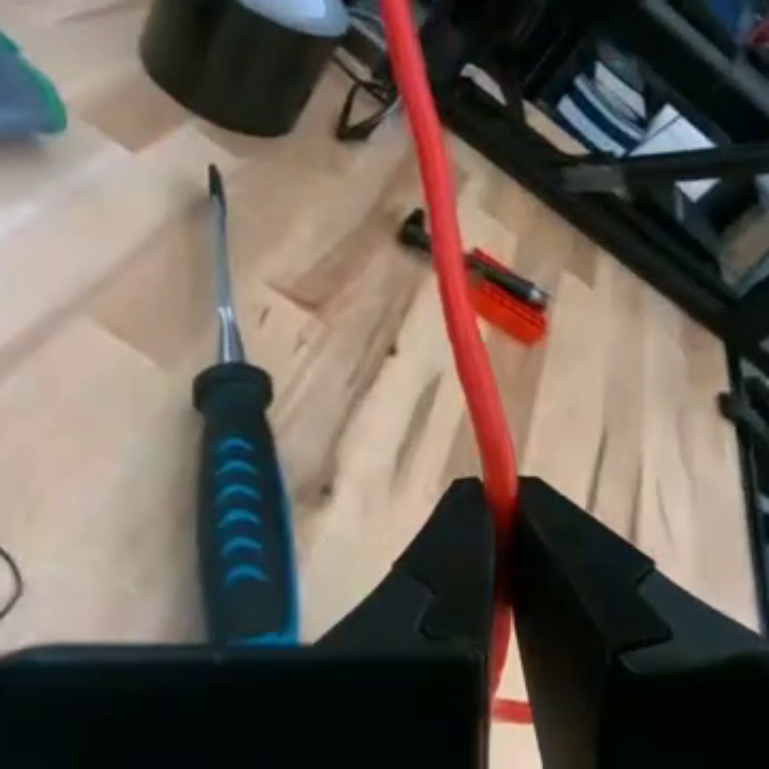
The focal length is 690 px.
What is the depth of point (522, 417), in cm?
41.0
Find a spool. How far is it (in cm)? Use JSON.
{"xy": [231, 52], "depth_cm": 38.4}
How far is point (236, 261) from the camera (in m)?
0.356
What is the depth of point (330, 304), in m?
0.377
